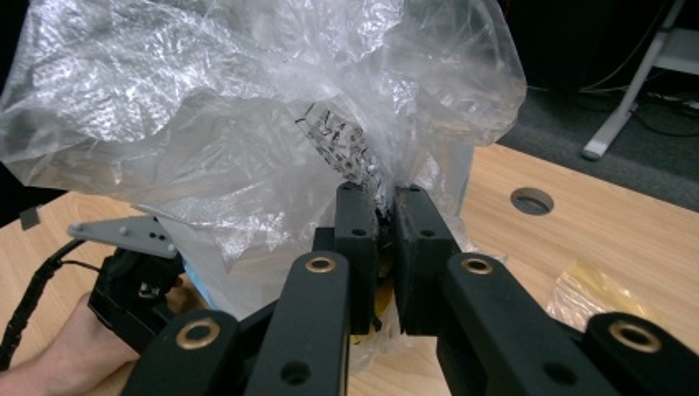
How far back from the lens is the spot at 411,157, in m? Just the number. 0.110
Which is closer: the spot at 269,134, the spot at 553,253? spot at 269,134
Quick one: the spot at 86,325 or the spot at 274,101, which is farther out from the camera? spot at 86,325
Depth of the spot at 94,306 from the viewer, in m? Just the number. 0.285
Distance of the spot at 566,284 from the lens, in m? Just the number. 0.354
